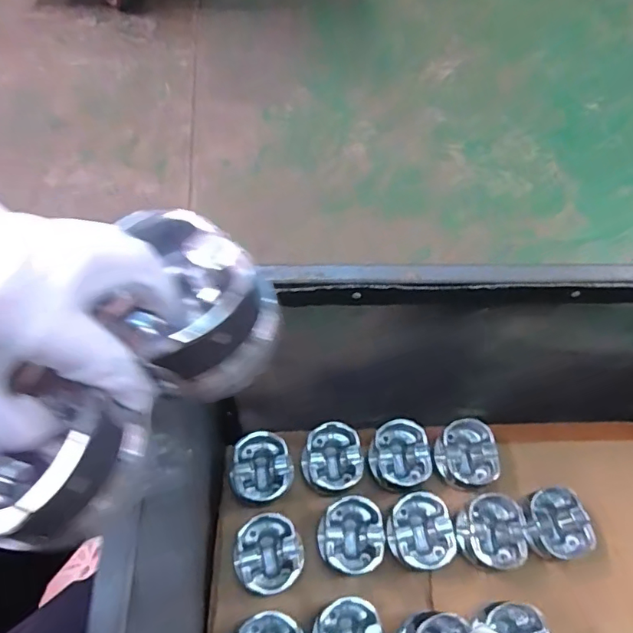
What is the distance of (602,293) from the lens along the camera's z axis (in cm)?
47.1

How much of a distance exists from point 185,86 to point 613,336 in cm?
132.8

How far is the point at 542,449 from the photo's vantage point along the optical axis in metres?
0.728

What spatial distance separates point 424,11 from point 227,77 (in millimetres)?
736

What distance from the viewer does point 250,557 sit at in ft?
1.967

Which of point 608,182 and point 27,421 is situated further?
point 608,182

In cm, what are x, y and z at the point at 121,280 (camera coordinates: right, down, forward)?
(-7.9, -1.4, 20.4)

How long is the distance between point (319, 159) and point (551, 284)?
104.9 cm

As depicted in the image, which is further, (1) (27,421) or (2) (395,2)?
(2) (395,2)

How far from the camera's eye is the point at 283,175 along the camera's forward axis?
4.457 ft

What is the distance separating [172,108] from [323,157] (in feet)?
1.540

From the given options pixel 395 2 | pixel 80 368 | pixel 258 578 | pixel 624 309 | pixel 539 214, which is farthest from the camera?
pixel 395 2

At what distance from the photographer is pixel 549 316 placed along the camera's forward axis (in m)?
0.506

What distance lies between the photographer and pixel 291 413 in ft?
2.309

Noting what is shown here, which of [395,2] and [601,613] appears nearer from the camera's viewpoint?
[601,613]

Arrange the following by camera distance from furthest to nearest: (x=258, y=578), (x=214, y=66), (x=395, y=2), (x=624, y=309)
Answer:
(x=395, y=2) > (x=214, y=66) > (x=258, y=578) > (x=624, y=309)

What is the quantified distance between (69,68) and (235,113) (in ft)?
1.907

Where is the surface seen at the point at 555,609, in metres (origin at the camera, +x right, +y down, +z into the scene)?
(0.294, 0.360, 0.618)

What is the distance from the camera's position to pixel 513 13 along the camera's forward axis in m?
1.743

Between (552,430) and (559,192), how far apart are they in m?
0.925

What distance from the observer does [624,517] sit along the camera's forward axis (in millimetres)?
685

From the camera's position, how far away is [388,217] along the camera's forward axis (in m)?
1.331

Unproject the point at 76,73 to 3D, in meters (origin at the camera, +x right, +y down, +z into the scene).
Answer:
(-0.709, -0.716, 1.487)
